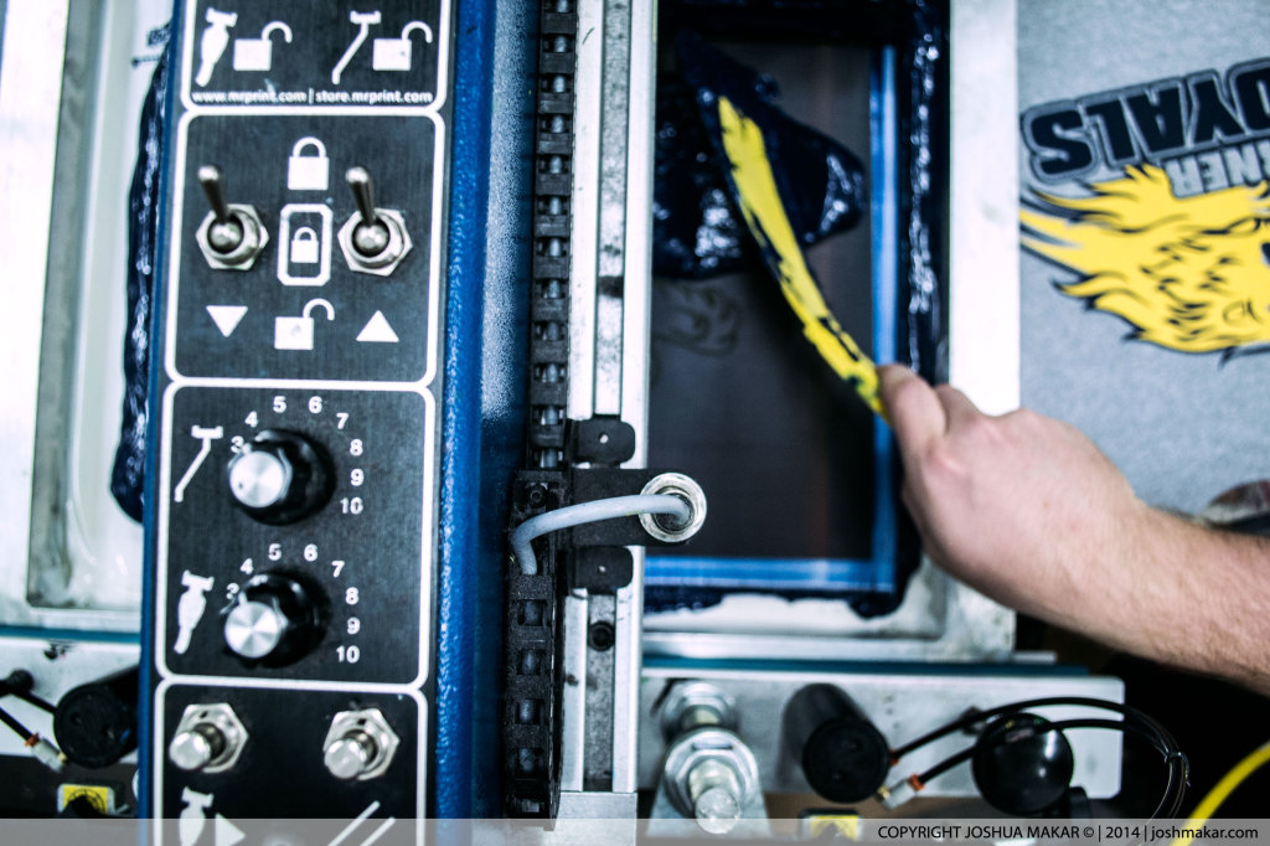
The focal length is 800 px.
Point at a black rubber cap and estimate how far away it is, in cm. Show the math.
Location: (1021, 764)
Endpoints: (984, 733), (1062, 798)
Span in pixels = √((1062 - 984)² + (798 - 733)²) = 102 px
Real span ≈ 3.3 cm
Depth = focal length × real span / span in pixels = 800 × 3.3 / 102 = 25.9 cm
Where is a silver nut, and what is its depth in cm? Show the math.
Location: (710, 774)
Endpoints: (697, 730), (724, 825)
Span in pixels = √((724 - 697)² + (825 - 730)²) = 99 px
Real span ≈ 3.0 cm
Depth = focal length × real span / span in pixels = 800 × 3.0 / 99 = 24.2 cm
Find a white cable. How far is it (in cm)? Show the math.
Location: (590, 517)
Endpoints: (512, 541), (677, 496)
Span in pixels = √((677 - 512)² + (541 - 496)²) = 171 px
Real span ≈ 3.9 cm
Depth = focal length × real span / span in pixels = 800 × 3.9 / 171 = 18.2 cm
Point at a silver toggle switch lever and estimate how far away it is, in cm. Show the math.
Location: (372, 230)
Endpoints: (356, 168), (383, 274)
Span in pixels = √((383 - 356)² + (274 - 168)²) = 109 px
Real span ≈ 2.4 cm
Depth = focal length × real span / span in pixels = 800 × 2.4 / 109 = 17.6 cm
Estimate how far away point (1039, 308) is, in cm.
35.3
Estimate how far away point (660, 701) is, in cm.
28.9
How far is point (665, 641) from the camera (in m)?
0.310
